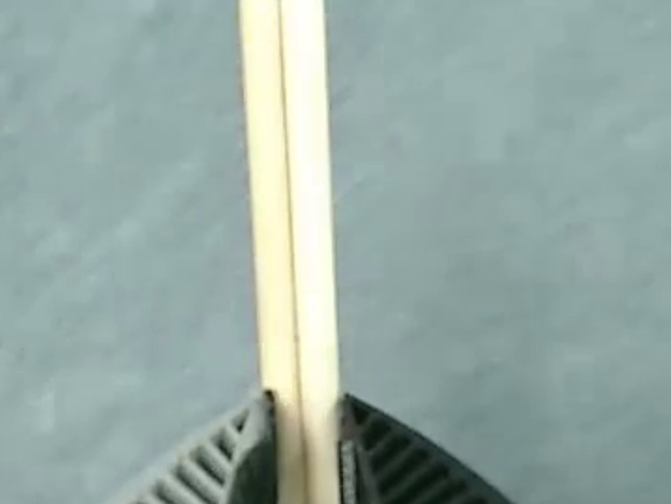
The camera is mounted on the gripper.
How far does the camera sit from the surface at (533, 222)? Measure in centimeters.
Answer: Close to 23.0 centimeters.
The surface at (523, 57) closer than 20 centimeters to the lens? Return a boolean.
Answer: false
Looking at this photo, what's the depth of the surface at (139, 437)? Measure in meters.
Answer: I'd estimate 0.212 meters.
